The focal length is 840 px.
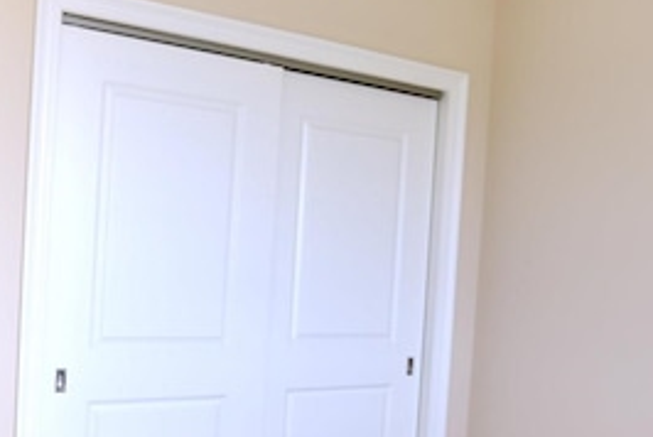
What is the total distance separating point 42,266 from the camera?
266 centimetres

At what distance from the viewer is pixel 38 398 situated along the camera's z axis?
2653mm

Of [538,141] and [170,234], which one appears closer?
[170,234]

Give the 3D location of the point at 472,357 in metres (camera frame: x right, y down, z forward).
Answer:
(0.64, 0.62, 3.67)

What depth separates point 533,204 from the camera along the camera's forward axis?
137 inches

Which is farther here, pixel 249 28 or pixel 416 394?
pixel 416 394

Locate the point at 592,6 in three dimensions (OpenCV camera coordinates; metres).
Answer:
(1.03, -0.81, 3.35)

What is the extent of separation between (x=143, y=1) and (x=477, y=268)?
1.78 metres

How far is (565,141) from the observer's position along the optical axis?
3390mm

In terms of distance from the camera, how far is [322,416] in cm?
335

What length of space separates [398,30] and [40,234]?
1.65m

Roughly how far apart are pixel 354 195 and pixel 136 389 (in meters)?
1.17

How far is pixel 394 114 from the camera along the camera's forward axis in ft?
11.6

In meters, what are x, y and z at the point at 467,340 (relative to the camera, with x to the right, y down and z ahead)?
(0.62, 0.54, 3.67)

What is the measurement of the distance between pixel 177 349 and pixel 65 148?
783mm

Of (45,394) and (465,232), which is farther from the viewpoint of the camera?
(465,232)

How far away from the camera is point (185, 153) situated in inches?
116

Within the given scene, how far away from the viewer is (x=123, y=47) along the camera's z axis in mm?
2855

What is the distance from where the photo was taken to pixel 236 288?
3060 mm

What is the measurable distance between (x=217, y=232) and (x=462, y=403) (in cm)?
141

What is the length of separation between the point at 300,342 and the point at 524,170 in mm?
1182
